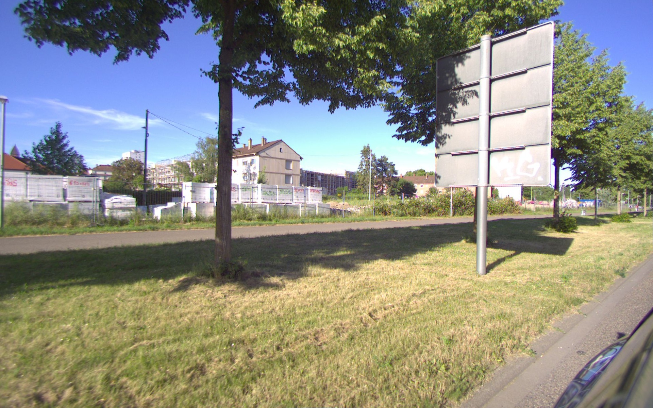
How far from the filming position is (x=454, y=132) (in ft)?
25.8

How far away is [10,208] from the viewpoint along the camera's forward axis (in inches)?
486

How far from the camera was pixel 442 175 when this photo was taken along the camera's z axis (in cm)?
809

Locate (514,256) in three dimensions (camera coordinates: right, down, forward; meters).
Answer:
(5.08, 1.43, 8.90)

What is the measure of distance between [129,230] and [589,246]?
16912mm

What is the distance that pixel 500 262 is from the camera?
8.13 meters

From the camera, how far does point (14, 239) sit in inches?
408

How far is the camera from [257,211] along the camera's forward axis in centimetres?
1830

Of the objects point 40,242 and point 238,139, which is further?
point 40,242

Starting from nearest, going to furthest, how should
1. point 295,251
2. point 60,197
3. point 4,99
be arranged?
point 295,251 → point 4,99 → point 60,197

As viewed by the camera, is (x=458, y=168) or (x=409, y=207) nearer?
(x=458, y=168)

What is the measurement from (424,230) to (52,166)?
27.5 meters

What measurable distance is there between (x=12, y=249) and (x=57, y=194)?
6608 mm

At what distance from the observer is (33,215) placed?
12.4 m

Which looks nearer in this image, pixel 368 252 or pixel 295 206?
pixel 368 252

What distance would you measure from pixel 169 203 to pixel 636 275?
17.7 meters

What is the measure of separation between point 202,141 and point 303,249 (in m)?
52.2

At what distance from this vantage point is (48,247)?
365 inches

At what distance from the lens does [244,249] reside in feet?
31.1

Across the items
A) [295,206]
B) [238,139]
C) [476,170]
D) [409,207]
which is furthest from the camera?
[409,207]

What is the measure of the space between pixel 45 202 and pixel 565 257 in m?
18.0

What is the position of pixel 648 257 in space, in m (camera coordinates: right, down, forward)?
(9.31, 1.57, 9.64)

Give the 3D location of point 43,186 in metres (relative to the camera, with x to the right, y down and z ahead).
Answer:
(-11.60, -0.55, 14.07)
